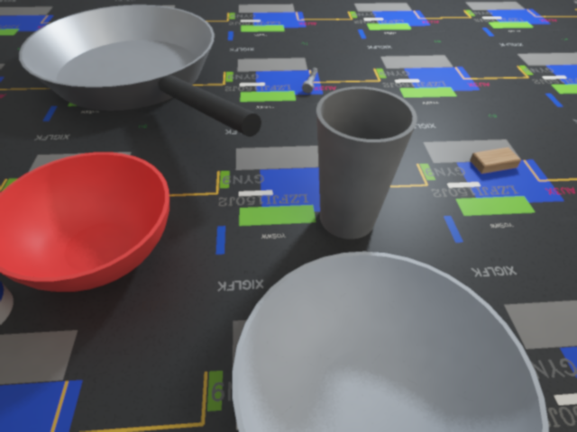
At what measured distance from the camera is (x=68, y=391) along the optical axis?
0.272m

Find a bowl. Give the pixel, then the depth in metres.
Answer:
(81, 220), 0.368 metres

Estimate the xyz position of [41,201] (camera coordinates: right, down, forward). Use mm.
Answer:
(-212, -13, 352)

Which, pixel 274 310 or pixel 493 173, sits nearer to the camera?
pixel 274 310

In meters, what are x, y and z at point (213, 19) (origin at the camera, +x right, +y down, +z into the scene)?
(-0.127, -0.333, 0.695)

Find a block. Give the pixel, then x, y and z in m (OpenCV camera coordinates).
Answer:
(495, 160), at (0.215, -0.058, 0.427)

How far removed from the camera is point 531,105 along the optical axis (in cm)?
52.4

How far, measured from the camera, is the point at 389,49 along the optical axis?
0.626 m

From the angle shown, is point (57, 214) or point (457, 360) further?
point (57, 214)

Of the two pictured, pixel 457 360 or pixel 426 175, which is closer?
pixel 457 360

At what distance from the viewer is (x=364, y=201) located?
1.066 ft

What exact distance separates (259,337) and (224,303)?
6.4 cm

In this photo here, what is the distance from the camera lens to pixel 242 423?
214 mm

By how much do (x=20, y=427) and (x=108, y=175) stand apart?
205 millimetres

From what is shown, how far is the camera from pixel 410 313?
296 millimetres

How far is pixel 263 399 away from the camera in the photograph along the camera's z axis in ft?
0.820

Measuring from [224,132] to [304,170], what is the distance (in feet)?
0.366

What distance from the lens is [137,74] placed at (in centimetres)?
55.4
